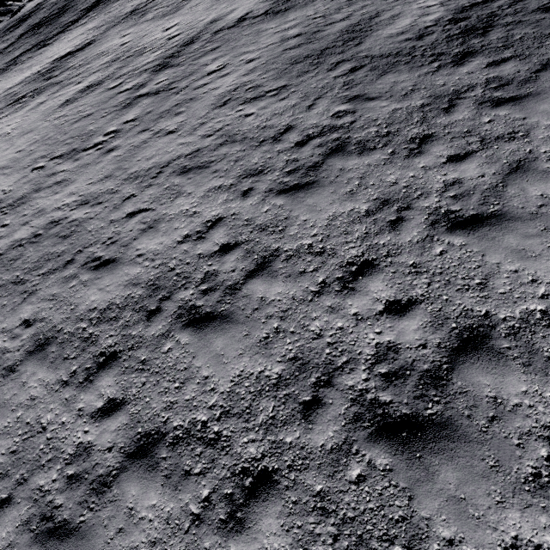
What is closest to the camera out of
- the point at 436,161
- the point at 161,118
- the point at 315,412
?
the point at 315,412

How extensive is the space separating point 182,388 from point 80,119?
18.4 m

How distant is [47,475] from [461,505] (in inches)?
265

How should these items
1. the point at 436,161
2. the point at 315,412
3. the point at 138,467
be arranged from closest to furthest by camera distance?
the point at 315,412 → the point at 138,467 → the point at 436,161

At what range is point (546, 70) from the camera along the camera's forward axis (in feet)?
23.3

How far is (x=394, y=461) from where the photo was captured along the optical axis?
12.7 feet

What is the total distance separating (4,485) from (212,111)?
12.5 metres

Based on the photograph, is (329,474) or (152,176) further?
(152,176)

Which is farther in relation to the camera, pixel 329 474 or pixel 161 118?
pixel 161 118

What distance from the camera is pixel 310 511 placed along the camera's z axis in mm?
3840

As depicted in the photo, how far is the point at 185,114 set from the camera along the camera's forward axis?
470 inches

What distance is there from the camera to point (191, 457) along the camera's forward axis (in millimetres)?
4594

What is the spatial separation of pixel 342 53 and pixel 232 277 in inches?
405

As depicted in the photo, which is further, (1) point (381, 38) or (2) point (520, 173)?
(1) point (381, 38)

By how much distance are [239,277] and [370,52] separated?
9964 millimetres

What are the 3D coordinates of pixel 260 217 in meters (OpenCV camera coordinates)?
(-0.37, -1.49, 7.15)

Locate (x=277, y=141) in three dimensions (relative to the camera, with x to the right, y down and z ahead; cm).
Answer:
(7, -424, 873)

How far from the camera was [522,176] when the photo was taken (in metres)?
5.66

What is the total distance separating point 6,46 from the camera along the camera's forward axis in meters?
49.0

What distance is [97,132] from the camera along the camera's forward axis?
13898 millimetres

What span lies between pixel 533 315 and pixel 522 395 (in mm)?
1288

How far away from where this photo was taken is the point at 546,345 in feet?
13.4

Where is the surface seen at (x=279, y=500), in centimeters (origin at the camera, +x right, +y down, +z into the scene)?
(7, 327, 399)
